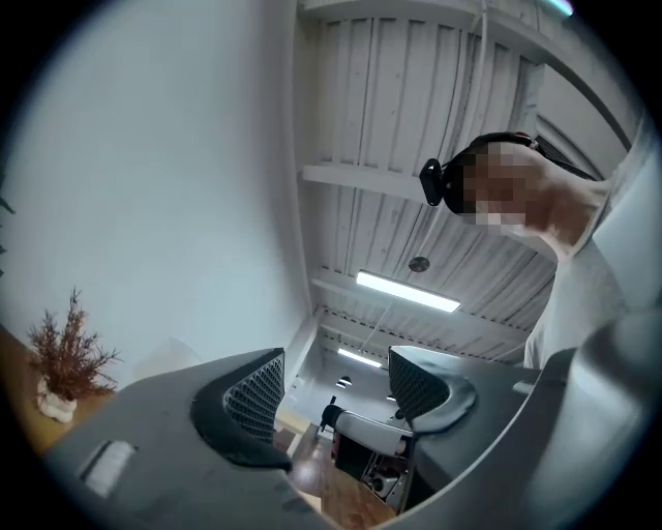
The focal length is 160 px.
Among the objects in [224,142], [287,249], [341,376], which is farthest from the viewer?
[341,376]

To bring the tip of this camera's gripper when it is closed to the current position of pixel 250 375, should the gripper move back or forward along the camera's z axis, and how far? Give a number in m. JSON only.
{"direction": "back", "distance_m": 0.053}

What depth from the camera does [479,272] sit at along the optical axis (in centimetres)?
158.8

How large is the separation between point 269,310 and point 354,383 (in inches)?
153.68

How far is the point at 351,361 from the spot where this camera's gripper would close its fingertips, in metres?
5.078

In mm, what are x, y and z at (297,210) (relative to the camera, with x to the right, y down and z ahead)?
(-405, -616, 1676)

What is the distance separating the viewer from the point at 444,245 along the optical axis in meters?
1.611

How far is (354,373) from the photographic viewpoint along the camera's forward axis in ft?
13.779

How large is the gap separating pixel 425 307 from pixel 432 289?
31.9 cm

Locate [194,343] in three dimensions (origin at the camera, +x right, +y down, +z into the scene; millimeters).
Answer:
(-1106, 621, 928)

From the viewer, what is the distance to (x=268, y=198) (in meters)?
1.371

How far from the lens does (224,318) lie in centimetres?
121.7

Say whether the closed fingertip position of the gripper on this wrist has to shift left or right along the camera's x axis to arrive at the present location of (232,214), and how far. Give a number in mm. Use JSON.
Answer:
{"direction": "left", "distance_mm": 800}

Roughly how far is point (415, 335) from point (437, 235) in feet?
8.021

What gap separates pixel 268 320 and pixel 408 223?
6.897 feet

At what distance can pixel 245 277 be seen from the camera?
1.382m

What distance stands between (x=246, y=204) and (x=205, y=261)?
22.36 inches

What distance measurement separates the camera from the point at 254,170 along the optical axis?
111.5 cm

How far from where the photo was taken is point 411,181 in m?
1.143

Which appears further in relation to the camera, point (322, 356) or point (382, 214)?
point (322, 356)

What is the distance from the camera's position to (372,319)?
317.0cm

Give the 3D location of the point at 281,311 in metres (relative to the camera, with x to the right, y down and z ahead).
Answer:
(-0.760, 0.673, 2.193)

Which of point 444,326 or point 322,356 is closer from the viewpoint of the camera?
point 444,326

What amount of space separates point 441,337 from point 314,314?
9.139 ft

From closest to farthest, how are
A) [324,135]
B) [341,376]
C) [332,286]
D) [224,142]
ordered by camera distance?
[224,142], [324,135], [332,286], [341,376]

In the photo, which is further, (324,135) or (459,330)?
(459,330)

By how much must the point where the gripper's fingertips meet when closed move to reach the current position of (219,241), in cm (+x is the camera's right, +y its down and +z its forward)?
(-87.2, -23.5, 92.1)
